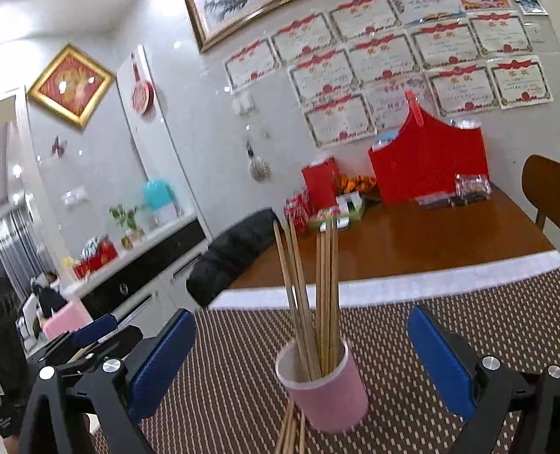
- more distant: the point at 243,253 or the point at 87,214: The point at 87,214
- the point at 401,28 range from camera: 732 mm
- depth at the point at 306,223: 927 mm
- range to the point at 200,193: 1514 mm
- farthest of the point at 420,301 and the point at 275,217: The point at 275,217
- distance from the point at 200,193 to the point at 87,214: 707 mm
